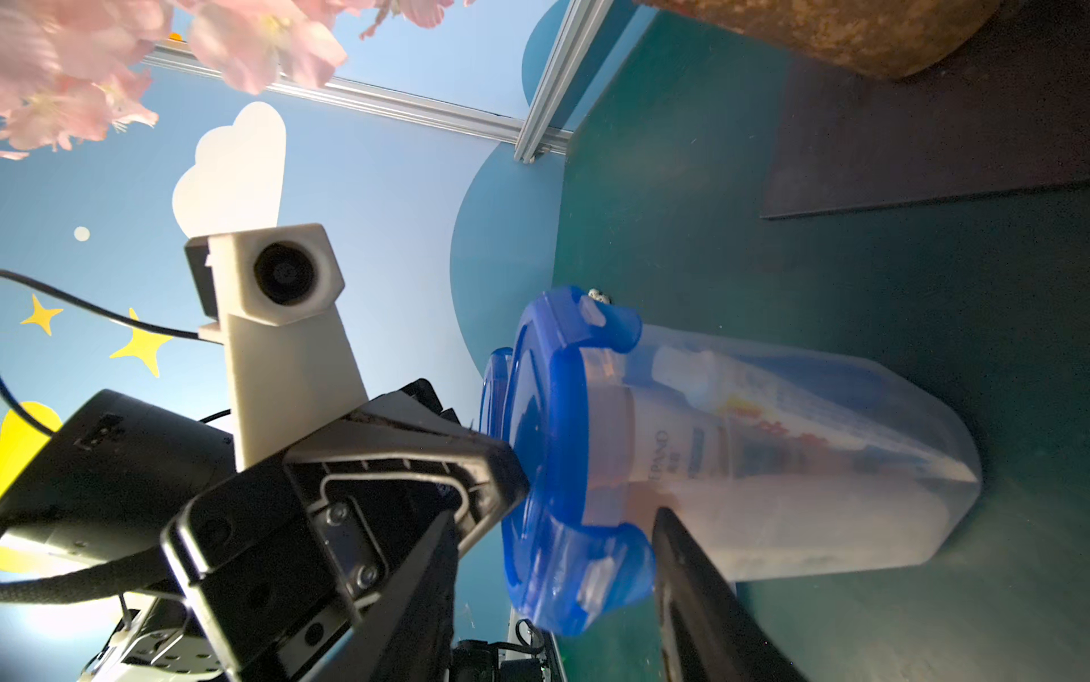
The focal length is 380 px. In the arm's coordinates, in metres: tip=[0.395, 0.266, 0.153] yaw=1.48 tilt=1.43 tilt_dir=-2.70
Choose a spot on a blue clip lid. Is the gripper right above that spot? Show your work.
Blue clip lid: pixel (548, 449)
Spot straight below the gripper: (751, 545)
Gap right in the image ≈ 0.011 m (measured in the arm's xy plane; from this camera angle, the point appears left of the landing spot)
Gap up in the image ≈ 0.017 m
Image right, in the arm's axes = (cos(yaw), sin(yaw)) = (cos(1.48), sin(1.48)) = (0.091, 0.996)
Image up, in the arm's axes = (-sin(yaw), cos(yaw)) = (-0.996, 0.091)
Move = gap right × image right + gap up × image up = 0.011 × (0.091, 0.996) + 0.017 × (-0.996, 0.091) = (-0.016, 0.013) m
Goal = tip + move = (0.395, 0.266) + (-0.016, 0.013) = (0.379, 0.279) m
Length of the move = √((-0.016)² + 0.013²) = 0.021 m
Lined up (within 0.02 m)? 0.021 ≥ 0.02, so no
